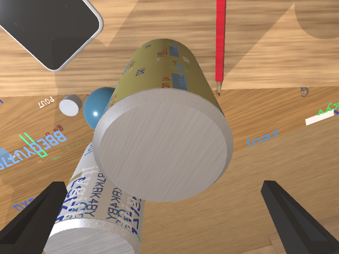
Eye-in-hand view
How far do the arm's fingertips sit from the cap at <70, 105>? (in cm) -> 15.1 centimetres
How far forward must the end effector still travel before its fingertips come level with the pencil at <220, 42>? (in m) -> 0.125 metres
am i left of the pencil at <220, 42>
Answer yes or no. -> yes
